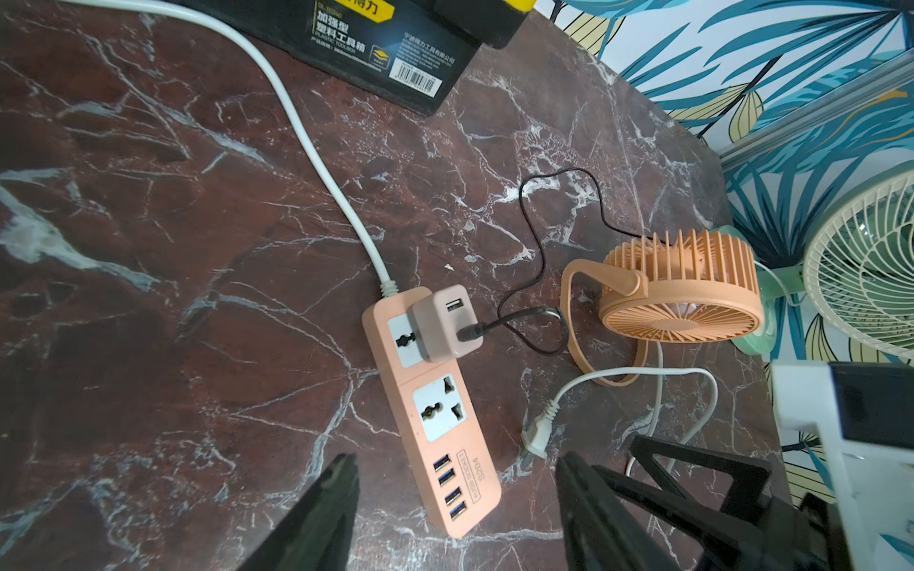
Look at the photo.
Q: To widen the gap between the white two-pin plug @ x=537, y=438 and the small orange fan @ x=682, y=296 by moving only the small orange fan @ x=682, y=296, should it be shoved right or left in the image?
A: right
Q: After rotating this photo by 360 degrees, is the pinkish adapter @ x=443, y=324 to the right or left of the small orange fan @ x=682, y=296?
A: left
